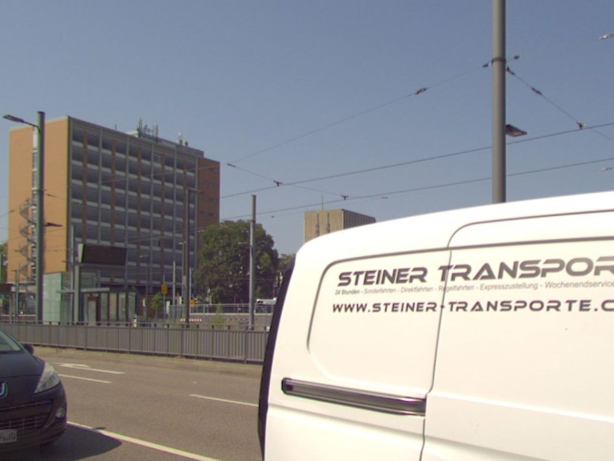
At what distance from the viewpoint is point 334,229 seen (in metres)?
2.67

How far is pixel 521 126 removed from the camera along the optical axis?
2037 mm

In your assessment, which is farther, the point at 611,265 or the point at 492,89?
the point at 492,89

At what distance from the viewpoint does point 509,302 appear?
191 cm

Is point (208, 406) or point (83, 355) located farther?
point (83, 355)

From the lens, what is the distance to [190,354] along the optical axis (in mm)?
18189

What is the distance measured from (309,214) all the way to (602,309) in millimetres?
1315

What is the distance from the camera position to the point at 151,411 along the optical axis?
9.82 metres

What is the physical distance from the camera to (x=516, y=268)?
1987 millimetres

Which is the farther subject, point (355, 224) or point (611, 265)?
point (355, 224)

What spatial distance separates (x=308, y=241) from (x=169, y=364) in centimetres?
1657

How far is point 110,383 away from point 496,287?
1353cm

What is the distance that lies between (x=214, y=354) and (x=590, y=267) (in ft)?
53.3

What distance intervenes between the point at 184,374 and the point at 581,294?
16007 mm

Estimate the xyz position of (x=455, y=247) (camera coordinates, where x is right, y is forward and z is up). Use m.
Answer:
(0.50, 2.20, -0.06)

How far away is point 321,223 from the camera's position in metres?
2.64

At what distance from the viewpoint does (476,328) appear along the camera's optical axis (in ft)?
6.73

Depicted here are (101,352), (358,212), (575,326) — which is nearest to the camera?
(575,326)

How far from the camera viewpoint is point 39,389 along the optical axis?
6.65m

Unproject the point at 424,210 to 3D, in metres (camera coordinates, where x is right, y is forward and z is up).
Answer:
(0.43, 2.39, 0.07)

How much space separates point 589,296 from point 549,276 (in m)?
0.14

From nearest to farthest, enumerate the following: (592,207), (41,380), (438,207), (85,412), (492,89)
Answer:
(592,207) < (492,89) < (438,207) < (41,380) < (85,412)

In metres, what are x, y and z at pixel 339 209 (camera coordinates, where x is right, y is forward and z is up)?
(0.13, 2.60, 0.08)
